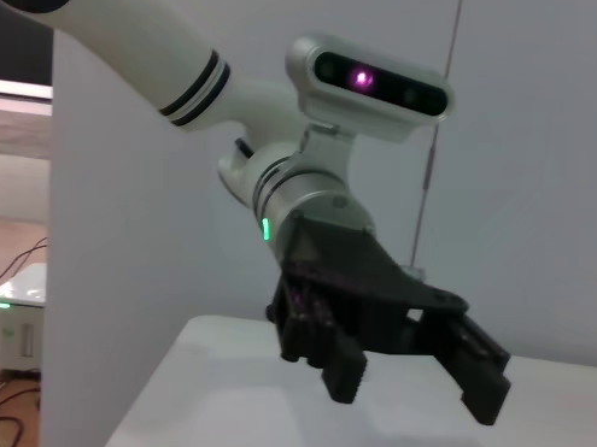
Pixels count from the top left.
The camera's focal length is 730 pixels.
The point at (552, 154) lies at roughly 70.8 cm from the camera.
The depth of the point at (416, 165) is 71.3 cm.
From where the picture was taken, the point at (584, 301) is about 74.2 cm away.
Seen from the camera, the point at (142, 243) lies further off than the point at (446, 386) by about 11.0 cm.
